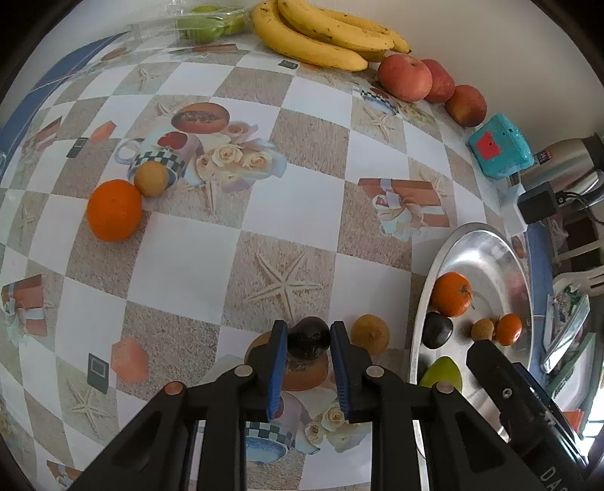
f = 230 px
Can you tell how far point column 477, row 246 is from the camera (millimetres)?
183

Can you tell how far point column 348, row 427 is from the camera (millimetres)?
133

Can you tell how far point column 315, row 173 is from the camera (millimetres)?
167

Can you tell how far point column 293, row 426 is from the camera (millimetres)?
125

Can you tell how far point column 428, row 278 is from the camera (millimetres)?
138

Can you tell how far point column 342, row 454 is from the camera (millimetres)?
128

